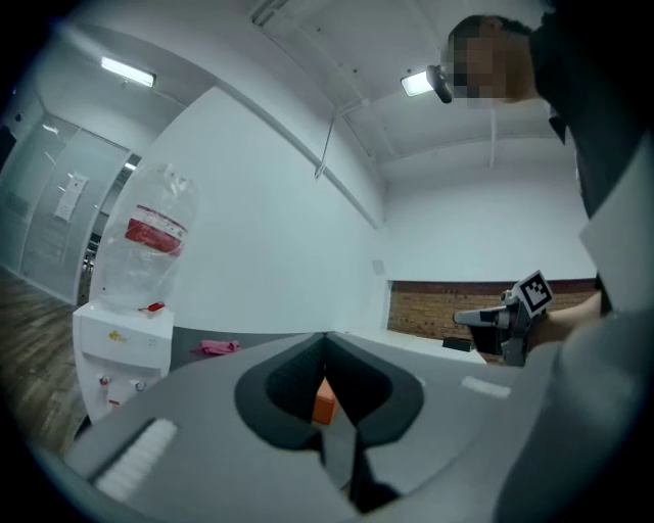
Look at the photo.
[request] Which sits closer to the camera, pixel (319, 138) or pixel (380, 122), in this frame?
Options: pixel (380, 122) | pixel (319, 138)
[reply] pixel (319, 138)
[request] In this picture, how far from the camera is pixel (409, 214)?
Options: 6.1 ft | 9.8 ft | 3.8 ft | 2.3 ft
[reply] 6.1 ft
[request] Depth comparison between pixel (434, 159) and pixel (204, 347): which is farther?
Options: pixel (204, 347) | pixel (434, 159)
[reply] pixel (434, 159)
[request] How far is pixel (445, 173) from me, looking through this camera?
Options: 22.2 ft | 10.9 ft | 45.2 ft | 5.3 ft
[reply] 5.3 ft
